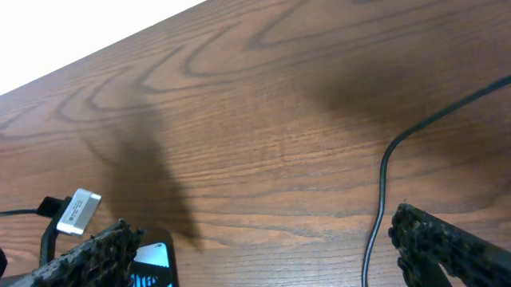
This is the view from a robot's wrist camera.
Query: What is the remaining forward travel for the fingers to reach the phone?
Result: 4.7 inches
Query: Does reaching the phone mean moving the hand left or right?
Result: Left
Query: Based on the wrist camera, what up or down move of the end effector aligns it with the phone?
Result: Down: 6.5 inches
